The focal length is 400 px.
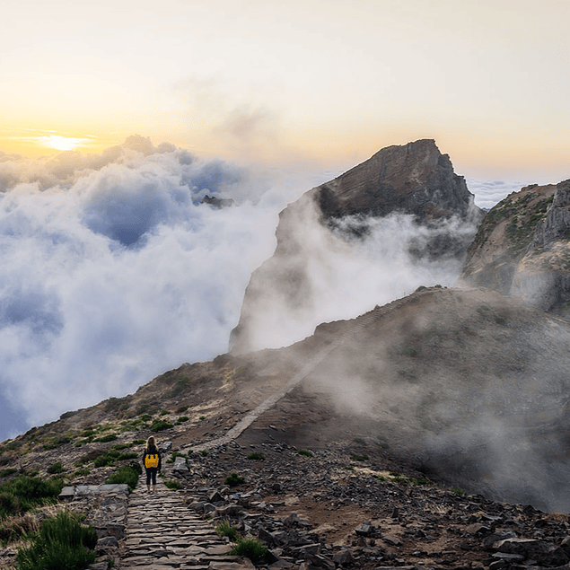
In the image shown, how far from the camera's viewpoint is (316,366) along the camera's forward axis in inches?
1593

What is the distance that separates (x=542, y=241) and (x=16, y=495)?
7236cm

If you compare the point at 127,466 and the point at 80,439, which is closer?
the point at 127,466

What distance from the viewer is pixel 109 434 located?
1303 inches

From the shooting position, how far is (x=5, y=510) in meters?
13.1

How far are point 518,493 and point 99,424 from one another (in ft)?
121

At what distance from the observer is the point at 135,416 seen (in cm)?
3981

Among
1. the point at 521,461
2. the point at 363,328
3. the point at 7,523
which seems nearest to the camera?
the point at 7,523

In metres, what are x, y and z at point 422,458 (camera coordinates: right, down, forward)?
(9.89, 12.47, 28.89)

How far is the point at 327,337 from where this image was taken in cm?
4753

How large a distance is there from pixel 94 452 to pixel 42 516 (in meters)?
18.2

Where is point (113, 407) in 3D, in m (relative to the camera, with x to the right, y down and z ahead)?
(-19.20, 13.67, 44.94)

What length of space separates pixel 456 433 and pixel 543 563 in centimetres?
2742

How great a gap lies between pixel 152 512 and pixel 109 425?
29157 mm

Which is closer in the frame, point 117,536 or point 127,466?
point 117,536

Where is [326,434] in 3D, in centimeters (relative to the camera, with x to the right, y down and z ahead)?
(303, 1094, 2947)

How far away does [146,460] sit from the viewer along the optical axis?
602 inches

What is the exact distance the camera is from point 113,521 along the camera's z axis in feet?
31.4

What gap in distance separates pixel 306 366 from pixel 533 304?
3427cm

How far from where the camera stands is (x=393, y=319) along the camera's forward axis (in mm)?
47125

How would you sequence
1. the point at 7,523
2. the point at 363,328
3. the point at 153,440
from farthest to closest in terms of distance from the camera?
the point at 363,328, the point at 153,440, the point at 7,523

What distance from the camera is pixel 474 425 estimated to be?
33688 mm
